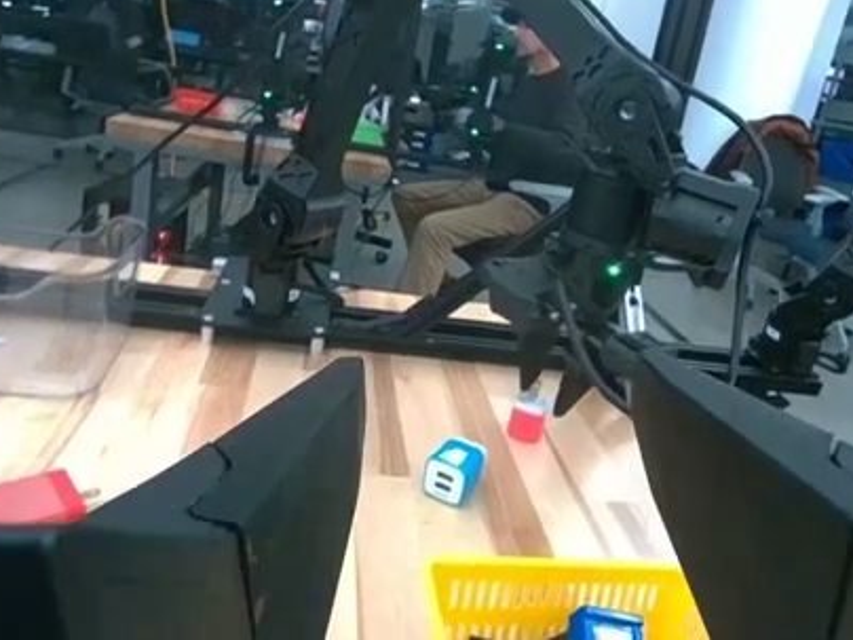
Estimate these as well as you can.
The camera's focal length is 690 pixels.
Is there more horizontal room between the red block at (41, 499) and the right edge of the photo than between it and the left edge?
Yes
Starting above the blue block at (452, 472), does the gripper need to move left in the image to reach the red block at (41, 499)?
Yes
